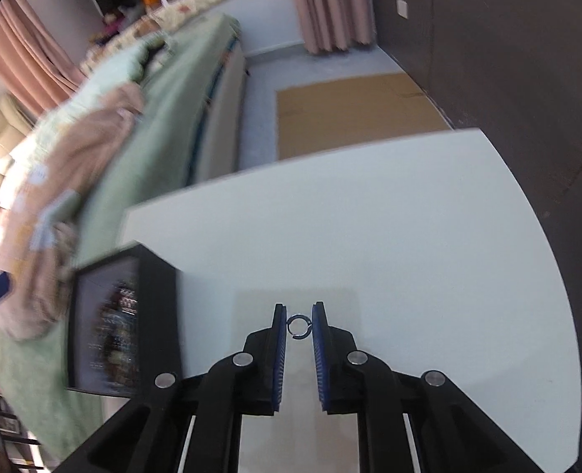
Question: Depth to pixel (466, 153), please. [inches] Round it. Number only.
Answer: 8

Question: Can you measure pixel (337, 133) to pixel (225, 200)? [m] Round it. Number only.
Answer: 0.78

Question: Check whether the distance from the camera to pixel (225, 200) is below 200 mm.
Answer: no

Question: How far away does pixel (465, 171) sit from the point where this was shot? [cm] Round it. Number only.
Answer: 19

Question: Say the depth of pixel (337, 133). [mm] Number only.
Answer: 900

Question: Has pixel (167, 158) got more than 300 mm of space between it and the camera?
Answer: yes

